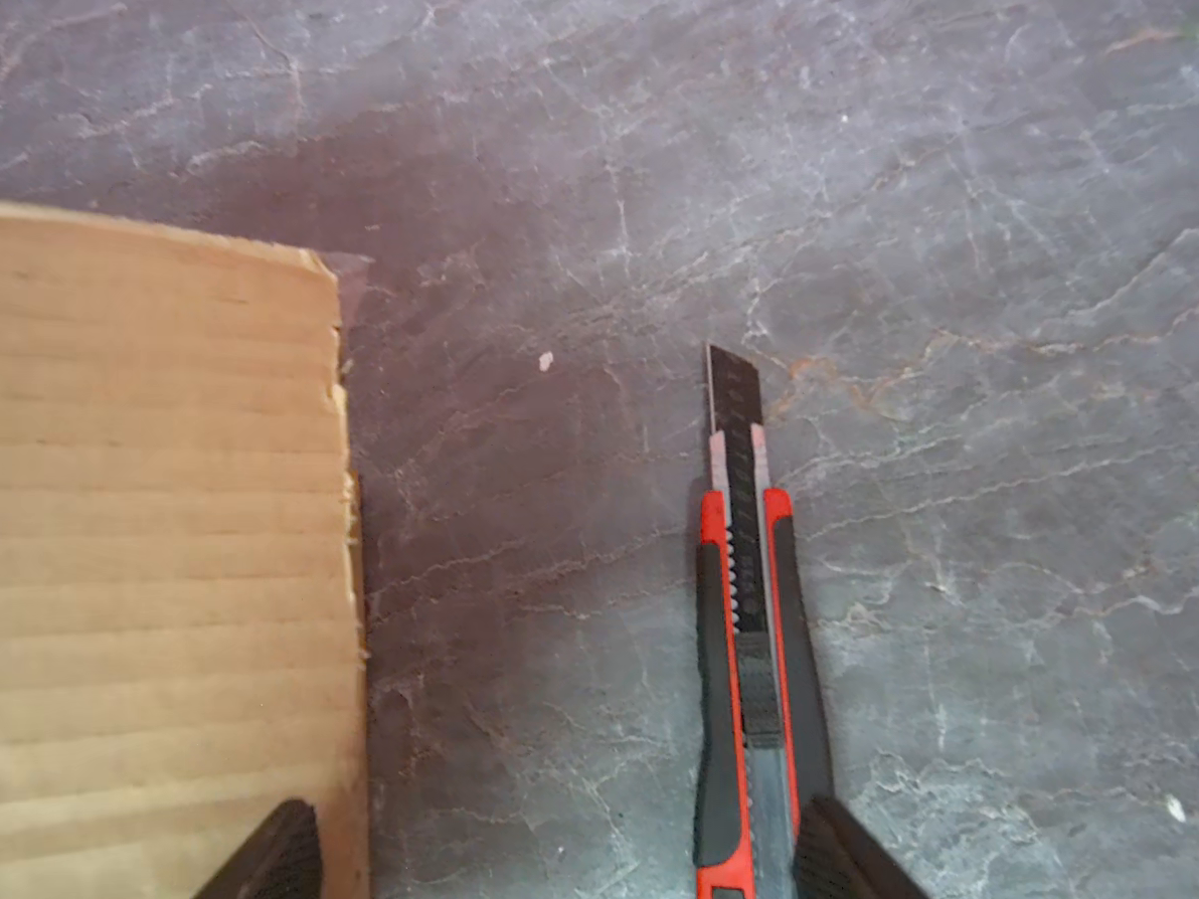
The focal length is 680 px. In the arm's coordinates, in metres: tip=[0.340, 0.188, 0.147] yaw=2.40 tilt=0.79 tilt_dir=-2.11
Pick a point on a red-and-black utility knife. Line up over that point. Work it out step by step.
Red-and-black utility knife: pixel (763, 759)
Spot straight below the gripper: (624, 752)
Offset right in the image ≈ 0.042 m
Offset up in the image ≈ 0.000 m
Image right, in the arm's axes = (cos(yaw), sin(yaw)) = (cos(2.40), sin(2.40)) = (-0.737, 0.675)
Image up, in the arm's axes = (-sin(yaw), cos(yaw)) = (-0.675, -0.737)
Move = offset right × image right + offset up × image up = 0.042 × (-0.737, 0.675) + 0.000 × (-0.675, -0.737) = (-0.031, 0.028) m
Target = tip + move = (0.340, 0.188) + (-0.031, 0.028) = (0.309, 0.216) m
Distance to move = √((-0.031)² + 0.028²) = 0.042 m
Lined up before moving (within 0.02 m)? 0.042 ≥ 0.02, so no
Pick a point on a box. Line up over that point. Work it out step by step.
Box: pixel (6, 415)
Spot straight below the gripper: (624, 752)
Offset right in the image ≈ -0.076 m
Offset up in the image ≈ 0.056 m
Image right, in the arm's axes = (cos(yaw), sin(yaw)) = (cos(2.40), sin(2.40)) = (-0.737, 0.675)
Image up, in the arm's axes = (-sin(yaw), cos(yaw)) = (-0.675, -0.737)
Move = offset right × image right + offset up × image up = -0.076 × (-0.737, 0.675) + 0.056 × (-0.675, -0.737) = (0.018, -0.093) m
Target = tip + move = (0.340, 0.188) + (0.018, -0.093) = (0.358, 0.095) m
Distance to move = √(0.018² + (-0.093)²) = 0.095 m
Lined up before moving (within 0.02 m)? 0.095 ≥ 0.02, so no
